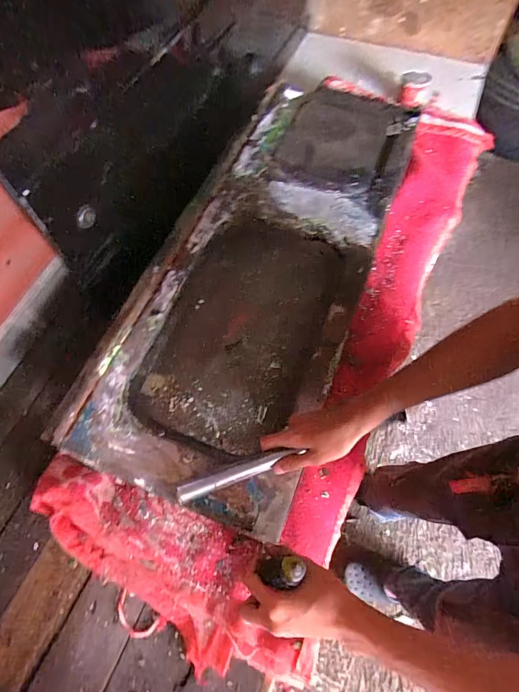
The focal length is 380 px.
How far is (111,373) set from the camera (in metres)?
0.63

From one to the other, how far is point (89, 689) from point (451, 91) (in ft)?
4.91

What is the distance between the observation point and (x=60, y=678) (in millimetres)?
531

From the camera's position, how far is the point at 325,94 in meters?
0.94

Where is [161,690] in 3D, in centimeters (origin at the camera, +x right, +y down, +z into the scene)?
(-13.3, 46.8, 52.3)

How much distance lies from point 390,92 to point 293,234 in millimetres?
626

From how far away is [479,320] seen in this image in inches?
18.15

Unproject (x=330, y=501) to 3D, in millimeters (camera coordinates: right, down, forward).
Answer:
(114, 248, 613)

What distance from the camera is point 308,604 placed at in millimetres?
410

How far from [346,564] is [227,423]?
2.565 ft

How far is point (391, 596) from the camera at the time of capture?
1.06 m

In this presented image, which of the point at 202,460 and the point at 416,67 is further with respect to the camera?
the point at 416,67

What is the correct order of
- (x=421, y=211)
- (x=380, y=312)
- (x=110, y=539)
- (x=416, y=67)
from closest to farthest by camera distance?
(x=110, y=539), (x=380, y=312), (x=421, y=211), (x=416, y=67)

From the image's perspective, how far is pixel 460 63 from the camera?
1109 mm

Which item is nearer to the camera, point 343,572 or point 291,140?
point 291,140

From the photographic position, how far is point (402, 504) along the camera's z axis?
2.514 ft

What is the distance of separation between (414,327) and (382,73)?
0.77 meters

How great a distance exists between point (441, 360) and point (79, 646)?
2.091 feet

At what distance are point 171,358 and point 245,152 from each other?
50.1cm

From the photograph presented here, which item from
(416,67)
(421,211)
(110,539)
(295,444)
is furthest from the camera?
(416,67)

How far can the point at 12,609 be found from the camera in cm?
56.3

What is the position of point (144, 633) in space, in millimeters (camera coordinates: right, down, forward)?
(-164, 410, 549)

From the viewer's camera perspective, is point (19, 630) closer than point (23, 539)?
Yes
